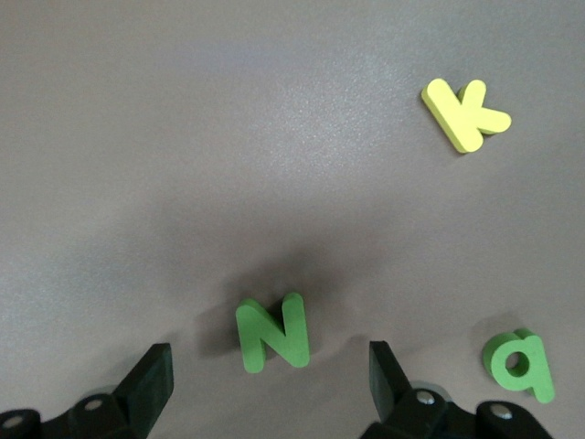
Question: how far left-right is the green letter at [259, 329] relative to the hand
Give it in cm.
Answer: About 0.4 centimeters left, I think.

